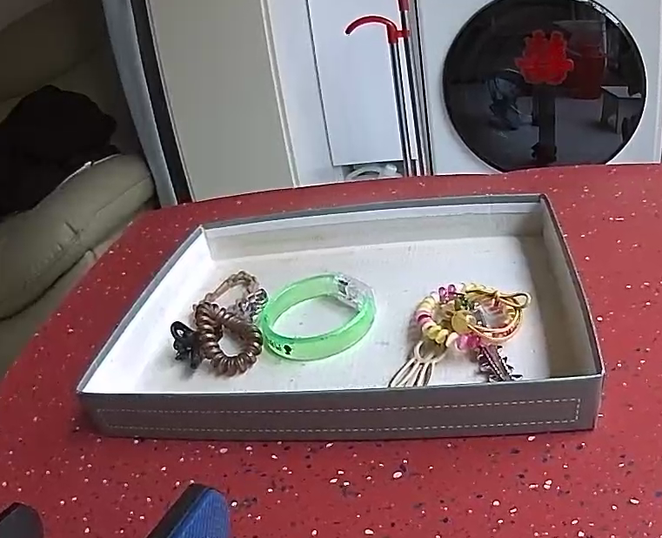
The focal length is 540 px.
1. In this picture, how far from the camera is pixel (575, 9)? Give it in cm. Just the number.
104.5
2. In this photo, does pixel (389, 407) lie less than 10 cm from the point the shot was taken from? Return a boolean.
false
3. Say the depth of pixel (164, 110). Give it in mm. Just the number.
1126
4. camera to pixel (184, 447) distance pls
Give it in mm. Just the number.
284
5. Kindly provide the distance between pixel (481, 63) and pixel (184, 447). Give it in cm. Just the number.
114.6
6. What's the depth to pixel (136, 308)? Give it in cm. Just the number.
36.6
